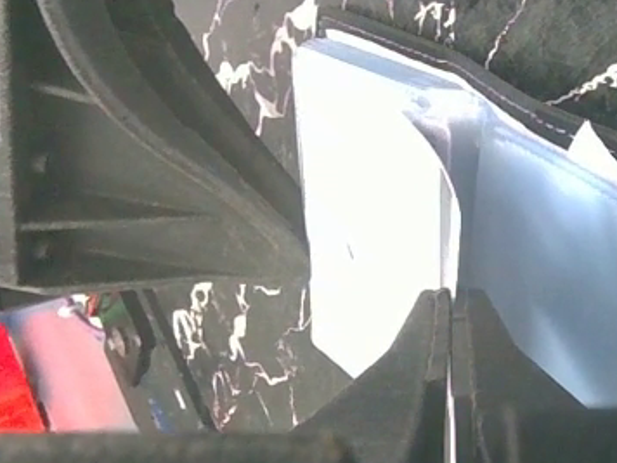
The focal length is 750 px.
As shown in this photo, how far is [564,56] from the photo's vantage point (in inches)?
5.85

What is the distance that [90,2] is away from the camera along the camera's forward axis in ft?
0.566

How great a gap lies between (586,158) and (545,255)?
0.023 m

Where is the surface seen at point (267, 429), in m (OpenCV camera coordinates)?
(-0.017, 0.089, 0.354)

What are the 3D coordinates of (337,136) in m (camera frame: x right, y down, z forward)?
(0.008, -0.025, 0.198)

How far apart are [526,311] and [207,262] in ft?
0.331

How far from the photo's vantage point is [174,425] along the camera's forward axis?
0.487 meters

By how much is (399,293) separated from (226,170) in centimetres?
5.7

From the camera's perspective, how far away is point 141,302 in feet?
1.616

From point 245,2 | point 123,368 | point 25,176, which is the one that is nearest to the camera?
point 25,176

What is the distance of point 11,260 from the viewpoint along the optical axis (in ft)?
0.677

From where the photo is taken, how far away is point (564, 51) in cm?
14.8

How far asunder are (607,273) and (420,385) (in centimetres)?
6.3

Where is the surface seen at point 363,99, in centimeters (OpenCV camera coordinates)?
(1.4, -3.2, 18.2)

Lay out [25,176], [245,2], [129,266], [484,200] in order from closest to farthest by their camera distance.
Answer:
[484,200] → [25,176] → [129,266] → [245,2]

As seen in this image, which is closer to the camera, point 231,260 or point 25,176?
point 25,176

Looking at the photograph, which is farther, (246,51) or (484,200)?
(246,51)

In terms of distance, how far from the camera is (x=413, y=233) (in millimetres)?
179

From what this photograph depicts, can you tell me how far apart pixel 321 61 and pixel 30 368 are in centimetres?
84.0

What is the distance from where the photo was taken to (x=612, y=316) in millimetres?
138

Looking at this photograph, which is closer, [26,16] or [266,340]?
[26,16]

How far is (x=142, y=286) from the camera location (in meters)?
0.225

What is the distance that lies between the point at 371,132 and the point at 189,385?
11.38 inches
